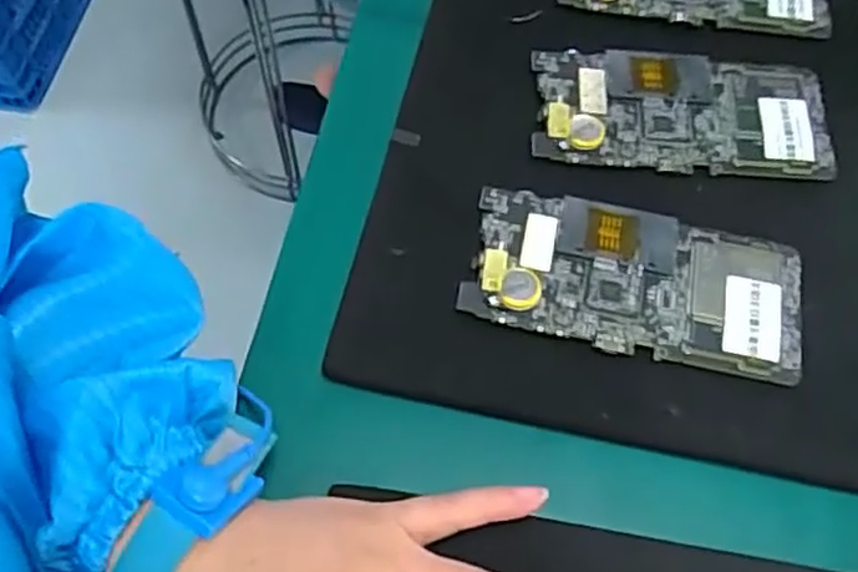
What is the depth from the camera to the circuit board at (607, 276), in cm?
36.5
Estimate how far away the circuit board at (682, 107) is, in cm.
41.3
